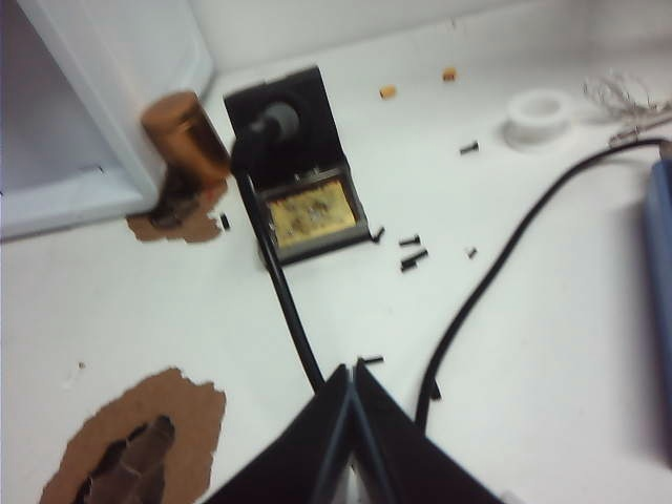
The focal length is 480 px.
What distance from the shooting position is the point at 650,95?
0.349m

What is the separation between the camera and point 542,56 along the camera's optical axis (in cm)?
42.1

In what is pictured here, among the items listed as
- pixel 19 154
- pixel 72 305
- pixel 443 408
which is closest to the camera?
pixel 443 408

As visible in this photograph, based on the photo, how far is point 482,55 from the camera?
44.6 cm

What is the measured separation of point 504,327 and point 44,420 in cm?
25.6

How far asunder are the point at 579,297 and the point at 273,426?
0.545 ft

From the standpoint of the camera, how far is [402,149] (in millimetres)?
372

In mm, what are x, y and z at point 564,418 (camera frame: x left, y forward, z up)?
(-95, 205, -72)

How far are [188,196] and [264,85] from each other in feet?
0.394

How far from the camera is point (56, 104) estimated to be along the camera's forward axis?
1.213ft

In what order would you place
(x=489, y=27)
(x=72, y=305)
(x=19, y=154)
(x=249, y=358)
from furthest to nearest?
(x=489, y=27) > (x=19, y=154) > (x=72, y=305) > (x=249, y=358)

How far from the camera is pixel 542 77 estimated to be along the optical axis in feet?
1.302

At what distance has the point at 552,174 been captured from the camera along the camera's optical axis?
1.036ft

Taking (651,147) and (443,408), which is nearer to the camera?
(443,408)

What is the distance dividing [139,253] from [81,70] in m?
0.129

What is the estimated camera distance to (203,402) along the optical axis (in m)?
0.251

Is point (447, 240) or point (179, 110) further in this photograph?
point (179, 110)

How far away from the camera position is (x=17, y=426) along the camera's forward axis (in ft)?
0.887

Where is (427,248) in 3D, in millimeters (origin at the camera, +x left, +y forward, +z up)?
(-53, 294, 1)

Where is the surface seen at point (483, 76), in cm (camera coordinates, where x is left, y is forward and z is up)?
(-12.4, 41.9, 15.2)

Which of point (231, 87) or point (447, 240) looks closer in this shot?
point (447, 240)

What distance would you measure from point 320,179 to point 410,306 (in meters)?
0.122

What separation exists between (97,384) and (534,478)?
23.5cm
